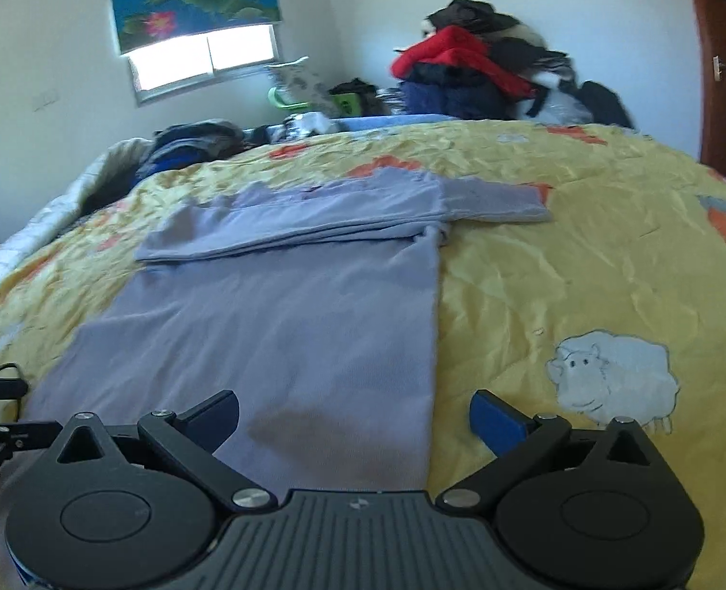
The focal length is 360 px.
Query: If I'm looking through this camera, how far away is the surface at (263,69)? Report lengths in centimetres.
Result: 213.1 cm
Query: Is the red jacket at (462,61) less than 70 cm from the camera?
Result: No
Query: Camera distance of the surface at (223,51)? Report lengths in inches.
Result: 75.4 in
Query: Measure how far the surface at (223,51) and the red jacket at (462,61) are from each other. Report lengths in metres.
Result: 1.660 m
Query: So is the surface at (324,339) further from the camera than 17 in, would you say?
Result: No
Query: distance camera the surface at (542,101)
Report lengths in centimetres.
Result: 137.3 cm
